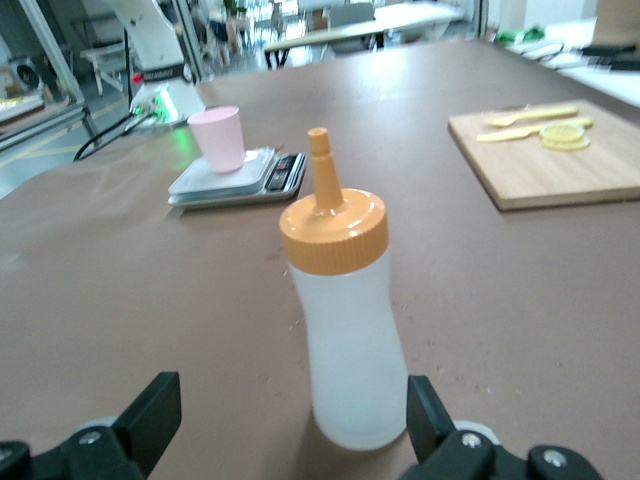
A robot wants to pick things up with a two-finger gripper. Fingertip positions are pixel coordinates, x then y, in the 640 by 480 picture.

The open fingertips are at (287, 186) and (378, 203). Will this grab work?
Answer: Yes

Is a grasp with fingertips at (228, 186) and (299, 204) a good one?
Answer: No

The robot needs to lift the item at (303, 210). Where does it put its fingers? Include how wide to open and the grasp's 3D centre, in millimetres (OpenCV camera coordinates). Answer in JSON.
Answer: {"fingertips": [[275, 205], [380, 184]], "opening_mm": 51, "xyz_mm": [3, -22, 185]}

